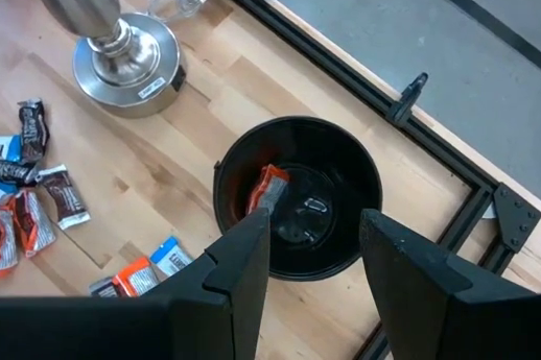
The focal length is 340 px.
1. The black basket @ 299,197: nearer than 10 cm to the end effector's fingertips? Yes or no?
no
